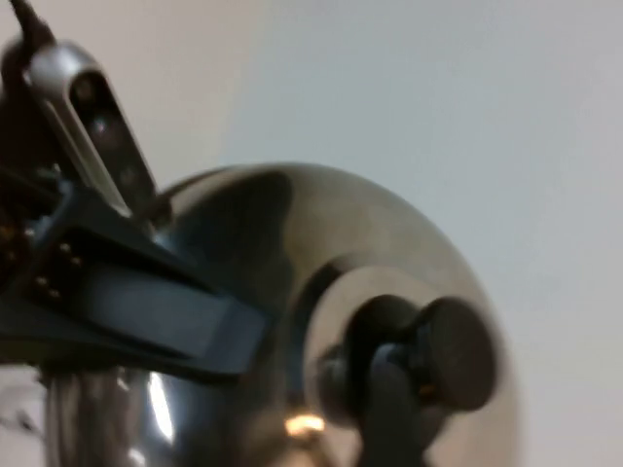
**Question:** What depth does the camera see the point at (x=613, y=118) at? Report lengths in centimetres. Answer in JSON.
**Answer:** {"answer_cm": 55.6}

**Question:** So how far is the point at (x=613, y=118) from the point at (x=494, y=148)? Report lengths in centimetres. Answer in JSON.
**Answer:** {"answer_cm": 11.3}

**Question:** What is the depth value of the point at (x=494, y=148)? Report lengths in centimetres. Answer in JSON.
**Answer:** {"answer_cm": 62.2}

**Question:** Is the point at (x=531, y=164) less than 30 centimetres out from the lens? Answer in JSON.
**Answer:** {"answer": false}

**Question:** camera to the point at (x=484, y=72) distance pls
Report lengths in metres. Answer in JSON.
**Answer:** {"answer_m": 0.643}

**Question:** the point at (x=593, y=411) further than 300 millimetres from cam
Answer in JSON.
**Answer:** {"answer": true}

